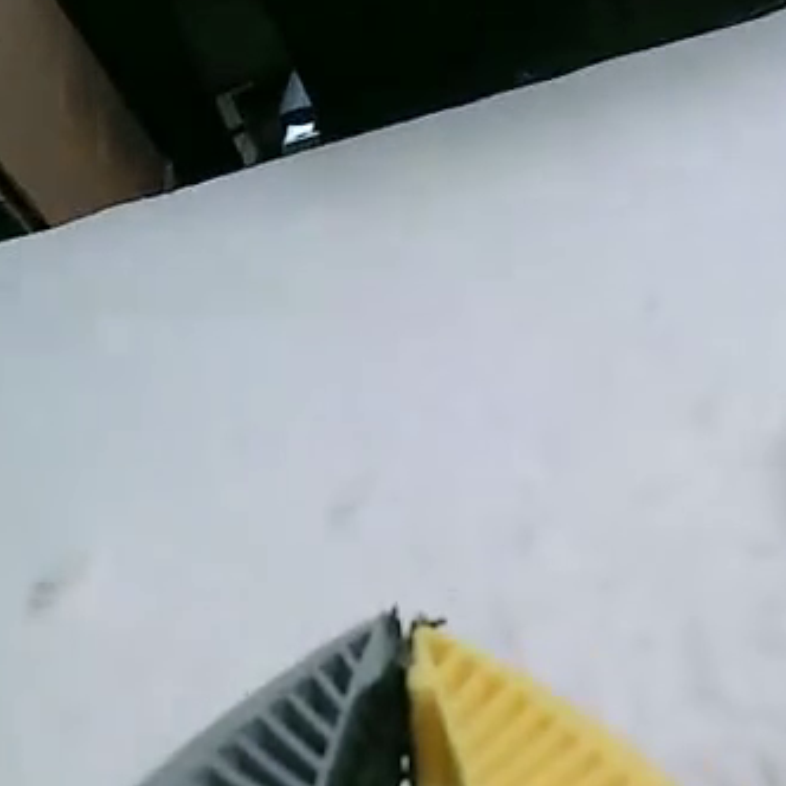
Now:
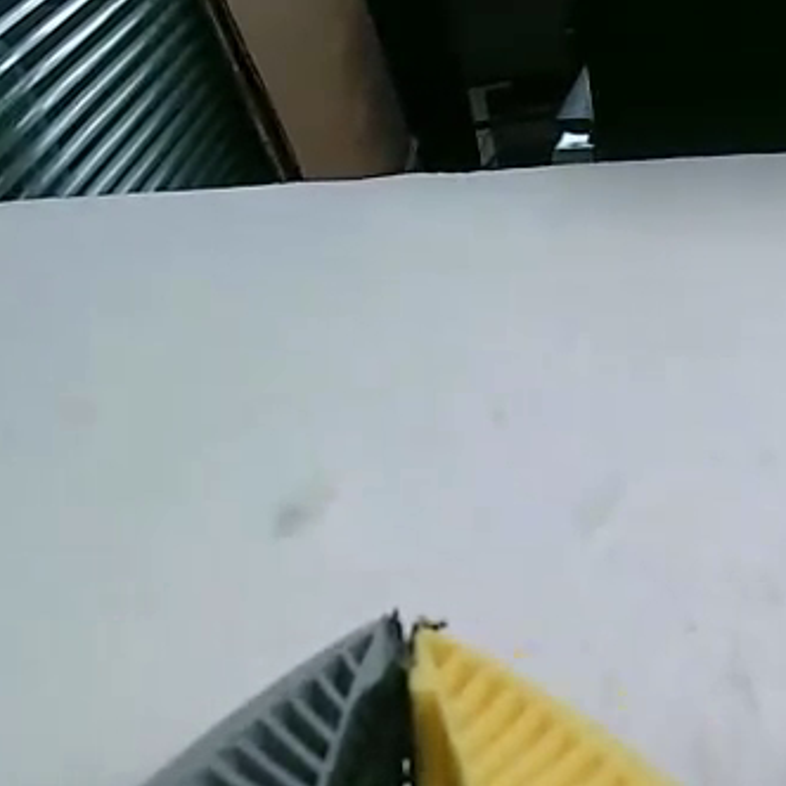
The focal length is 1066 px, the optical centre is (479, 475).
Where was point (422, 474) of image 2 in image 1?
[182, 508]
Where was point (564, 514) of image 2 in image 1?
[325, 513]
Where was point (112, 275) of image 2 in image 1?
out of view
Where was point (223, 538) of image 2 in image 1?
out of view
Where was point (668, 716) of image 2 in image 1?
hidden
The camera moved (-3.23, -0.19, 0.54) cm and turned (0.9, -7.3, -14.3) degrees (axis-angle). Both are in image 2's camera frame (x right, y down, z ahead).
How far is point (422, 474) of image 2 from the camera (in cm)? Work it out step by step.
In image 1: (182, 508)
Lens distortion: small
Without the rotation = (182, 508) rotated by (-0.9, 7.3, 14.3) degrees = (322, 468)
Parallax in x = 322 - 422 = -100 px
Pixels from centre = 322 - 479 = -157 px
Depth = (focal length * move right - pixels from centre * move ahead) / parallax = (1066 * (-3.23) - (-157) * 0.54) / (-100) = (-3443.18 - (-84.78)) / (-100) = -3358.4 / (-100) = 33.6 cm
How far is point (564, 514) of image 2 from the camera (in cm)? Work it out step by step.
In image 1: (325, 513)
Lens distortion: small
Without the rotation = (325, 513) rotated by (-0.9, 7.3, 14.3) degrees = (454, 507)
Parallax in x = 454 - 564 = -110 px
Pixels from centre = 454 - 479 = -25 px
Depth = (focal length * move right - pixels from centre * move ahead) / parallax = (1066 * (-3.23) - (-25) * 0.54) / (-110) = (-3443.18 - (-13.5)) / (-110) = -3429.68 / (-110) = 31.2 cm
